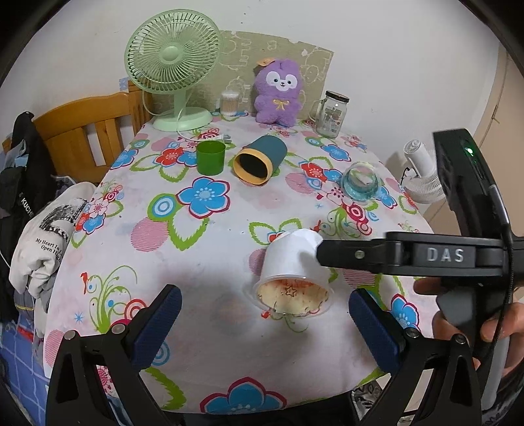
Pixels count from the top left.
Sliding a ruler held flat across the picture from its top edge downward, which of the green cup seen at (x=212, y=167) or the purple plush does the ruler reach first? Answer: The purple plush.
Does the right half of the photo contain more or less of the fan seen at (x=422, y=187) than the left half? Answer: More.
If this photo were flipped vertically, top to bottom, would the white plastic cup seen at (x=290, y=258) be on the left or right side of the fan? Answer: Left.
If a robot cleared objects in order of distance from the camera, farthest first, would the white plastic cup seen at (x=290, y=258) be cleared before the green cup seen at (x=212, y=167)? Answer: No.
